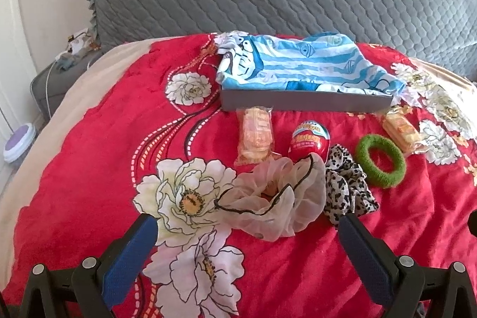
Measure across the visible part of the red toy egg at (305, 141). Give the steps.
True size ~ 4.7 cm
Endpoints: (291, 138), (329, 147)
Size in the image = sqrt((329 - 291)**2 + (147 - 138)**2) = 39 px
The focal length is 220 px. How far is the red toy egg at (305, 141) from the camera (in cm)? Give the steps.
Depth = focal length * true size / size in the image = 220 * 4.7 / 39 = 26.5 cm
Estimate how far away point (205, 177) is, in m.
0.253
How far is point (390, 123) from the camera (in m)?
0.288
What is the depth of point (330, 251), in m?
0.179
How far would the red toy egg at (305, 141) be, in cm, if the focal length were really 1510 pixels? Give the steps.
Depth = focal length * true size / size in the image = 1510 * 4.7 / 39 = 182.0 cm
